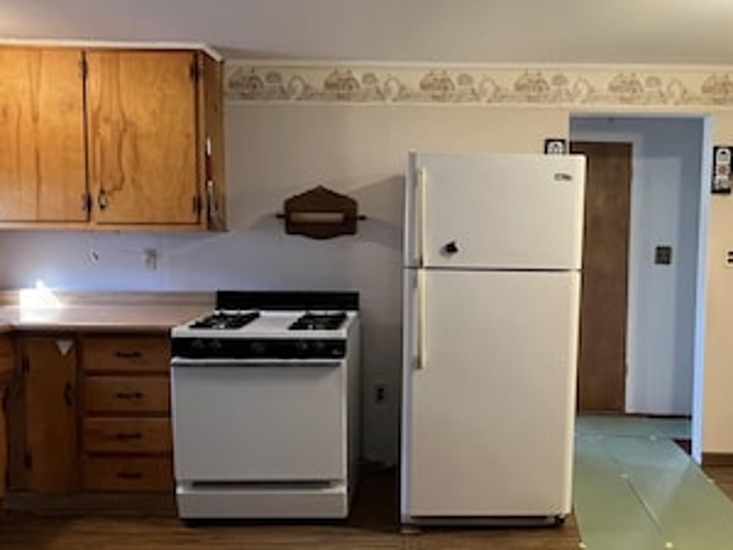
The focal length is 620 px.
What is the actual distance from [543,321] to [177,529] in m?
1.91

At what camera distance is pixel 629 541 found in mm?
2569

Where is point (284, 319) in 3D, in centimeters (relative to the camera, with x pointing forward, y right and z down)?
(327, -38, 23)

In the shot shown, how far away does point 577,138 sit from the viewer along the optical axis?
433 cm

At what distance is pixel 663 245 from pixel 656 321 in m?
0.56

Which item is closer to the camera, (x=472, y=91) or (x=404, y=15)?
(x=404, y=15)

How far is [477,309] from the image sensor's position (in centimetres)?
269

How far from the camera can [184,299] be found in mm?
3651

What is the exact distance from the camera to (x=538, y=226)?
262 cm

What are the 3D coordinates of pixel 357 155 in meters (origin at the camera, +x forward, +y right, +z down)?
(3.51, -0.01, -0.66)

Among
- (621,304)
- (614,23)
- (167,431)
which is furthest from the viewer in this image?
(621,304)

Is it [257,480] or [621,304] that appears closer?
[257,480]

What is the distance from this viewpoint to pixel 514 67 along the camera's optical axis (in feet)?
11.0

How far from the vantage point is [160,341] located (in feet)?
10.1

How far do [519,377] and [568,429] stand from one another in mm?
329

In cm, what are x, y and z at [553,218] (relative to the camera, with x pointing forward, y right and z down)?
(261, 83, -24)

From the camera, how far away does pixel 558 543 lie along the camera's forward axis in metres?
2.60

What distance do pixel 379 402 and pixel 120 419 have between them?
131 cm

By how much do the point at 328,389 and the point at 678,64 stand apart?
8.25 ft

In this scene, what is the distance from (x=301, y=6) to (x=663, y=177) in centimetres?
295

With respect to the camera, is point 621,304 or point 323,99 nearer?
point 323,99

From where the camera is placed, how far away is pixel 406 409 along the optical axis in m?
2.77

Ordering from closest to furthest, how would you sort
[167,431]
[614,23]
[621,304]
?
[614,23] < [167,431] < [621,304]
